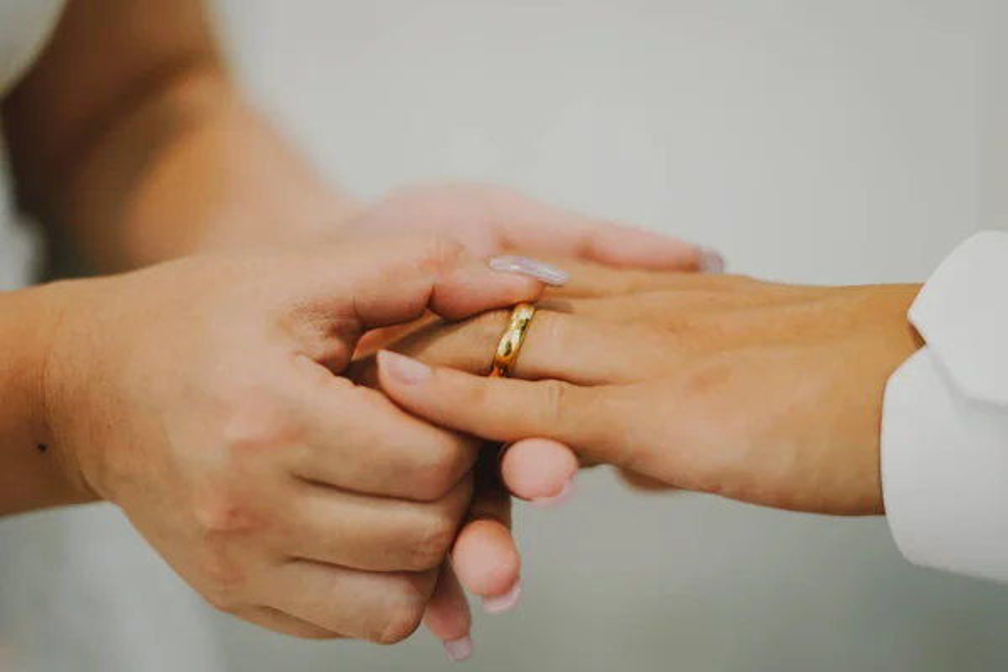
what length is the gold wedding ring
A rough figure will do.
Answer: 2cm.
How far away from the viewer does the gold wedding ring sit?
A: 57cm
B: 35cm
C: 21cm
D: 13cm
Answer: B
